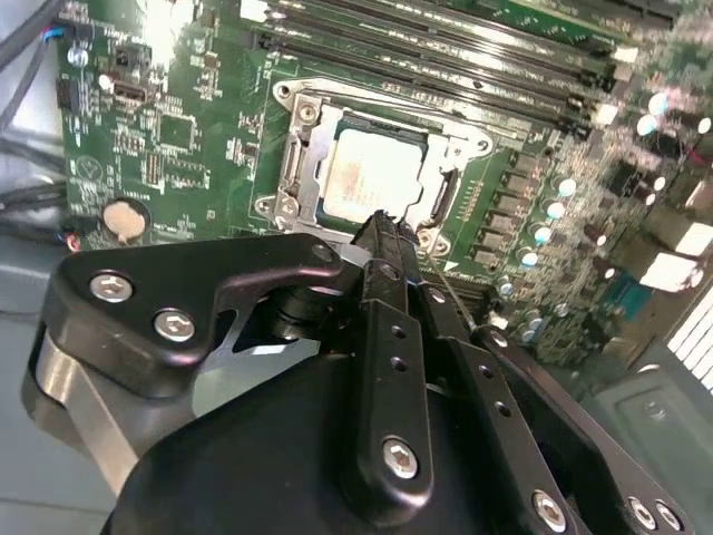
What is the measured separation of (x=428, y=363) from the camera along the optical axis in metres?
0.105

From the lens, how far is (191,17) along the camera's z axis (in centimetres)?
17.9

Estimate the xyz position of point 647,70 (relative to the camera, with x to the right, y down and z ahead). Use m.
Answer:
(0.127, -0.085, 0.190)

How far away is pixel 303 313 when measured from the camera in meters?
0.107

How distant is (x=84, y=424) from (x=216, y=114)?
0.528ft

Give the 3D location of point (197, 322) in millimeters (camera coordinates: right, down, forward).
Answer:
(-26, 9, 72)

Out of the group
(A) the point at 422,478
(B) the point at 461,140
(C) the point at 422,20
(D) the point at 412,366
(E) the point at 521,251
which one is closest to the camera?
(A) the point at 422,478

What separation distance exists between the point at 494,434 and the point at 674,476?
0.525 feet

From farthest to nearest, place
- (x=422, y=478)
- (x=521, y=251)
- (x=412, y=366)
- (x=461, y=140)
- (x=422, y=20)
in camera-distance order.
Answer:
1. (x=521, y=251)
2. (x=461, y=140)
3. (x=422, y=20)
4. (x=412, y=366)
5. (x=422, y=478)

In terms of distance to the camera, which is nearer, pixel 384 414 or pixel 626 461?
pixel 384 414

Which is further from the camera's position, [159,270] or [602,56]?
[602,56]

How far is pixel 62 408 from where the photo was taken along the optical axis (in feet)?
0.243

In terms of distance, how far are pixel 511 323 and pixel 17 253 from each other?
0.281m

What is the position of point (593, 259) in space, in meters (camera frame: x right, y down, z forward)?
(0.129, -0.003, 0.237)

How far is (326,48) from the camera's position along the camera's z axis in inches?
7.21

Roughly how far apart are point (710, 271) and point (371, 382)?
0.209 m

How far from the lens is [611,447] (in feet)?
0.299

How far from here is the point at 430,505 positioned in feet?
0.212

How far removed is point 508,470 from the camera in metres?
0.068

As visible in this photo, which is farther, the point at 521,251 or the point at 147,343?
the point at 521,251

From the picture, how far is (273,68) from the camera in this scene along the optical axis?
0.189 m

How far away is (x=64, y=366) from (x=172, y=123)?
15.9 centimetres

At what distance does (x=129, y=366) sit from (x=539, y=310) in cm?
23.6
